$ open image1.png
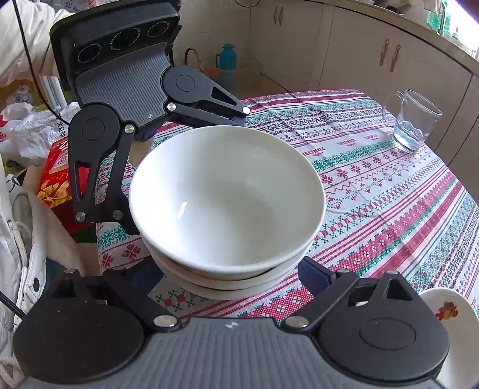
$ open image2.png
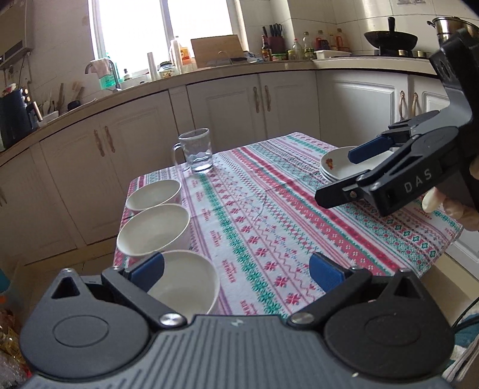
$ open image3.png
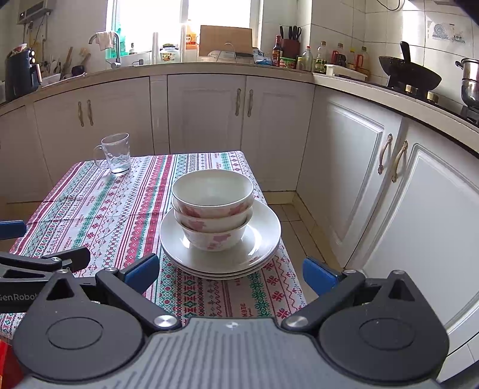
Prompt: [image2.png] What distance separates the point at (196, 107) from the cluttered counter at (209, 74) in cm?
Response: Estimated: 17.9 cm.

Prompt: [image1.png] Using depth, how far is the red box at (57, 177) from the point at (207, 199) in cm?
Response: Around 51.1 cm, point to point.

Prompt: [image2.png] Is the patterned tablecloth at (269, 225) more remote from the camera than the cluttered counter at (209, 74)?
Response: Nope

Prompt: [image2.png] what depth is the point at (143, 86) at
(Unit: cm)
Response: That's 86.8 cm.

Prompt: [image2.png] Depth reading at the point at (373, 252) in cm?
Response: It's 24.4 cm away.

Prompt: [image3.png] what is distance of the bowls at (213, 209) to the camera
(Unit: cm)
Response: Estimated at 25.9 cm.

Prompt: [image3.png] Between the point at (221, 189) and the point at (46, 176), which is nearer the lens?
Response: The point at (221, 189) is closest.

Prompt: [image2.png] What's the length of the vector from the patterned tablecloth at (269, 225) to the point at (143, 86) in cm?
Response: About 91.0 cm.

